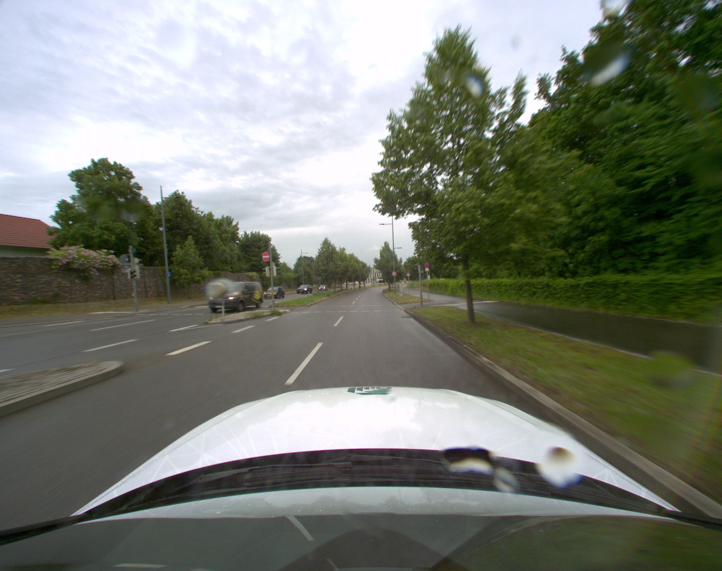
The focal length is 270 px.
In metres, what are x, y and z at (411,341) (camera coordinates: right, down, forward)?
(1.23, 1.53, 7.22)

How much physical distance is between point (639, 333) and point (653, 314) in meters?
2.85

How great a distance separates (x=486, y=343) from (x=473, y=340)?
34cm

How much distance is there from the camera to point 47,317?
14543 mm

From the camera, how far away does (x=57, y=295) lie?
17.3 meters

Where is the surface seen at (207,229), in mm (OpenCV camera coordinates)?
(-21081, -7178, 35955)

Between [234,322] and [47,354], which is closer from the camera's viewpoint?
[47,354]

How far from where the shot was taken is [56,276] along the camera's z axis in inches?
688

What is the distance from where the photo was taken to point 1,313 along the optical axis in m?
14.7

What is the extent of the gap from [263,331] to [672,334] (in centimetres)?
1096

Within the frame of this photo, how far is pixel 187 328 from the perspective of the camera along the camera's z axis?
10752 mm

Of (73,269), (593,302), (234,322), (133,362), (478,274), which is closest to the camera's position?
(133,362)

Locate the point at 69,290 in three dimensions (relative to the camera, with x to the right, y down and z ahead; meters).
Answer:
(-19.86, 0.40, 18.09)

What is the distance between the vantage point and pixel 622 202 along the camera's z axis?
36.9 ft

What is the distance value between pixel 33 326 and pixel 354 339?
15.0m

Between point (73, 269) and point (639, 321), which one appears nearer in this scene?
point (639, 321)

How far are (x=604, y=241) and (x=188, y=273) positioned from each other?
108ft

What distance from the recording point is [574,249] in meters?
12.7

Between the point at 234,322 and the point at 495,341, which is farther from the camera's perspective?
the point at 234,322

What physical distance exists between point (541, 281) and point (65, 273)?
28.9 m

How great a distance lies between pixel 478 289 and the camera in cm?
2056

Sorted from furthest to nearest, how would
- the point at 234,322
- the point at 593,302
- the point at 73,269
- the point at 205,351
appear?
the point at 73,269 → the point at 234,322 → the point at 593,302 → the point at 205,351

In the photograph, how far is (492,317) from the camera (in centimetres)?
999
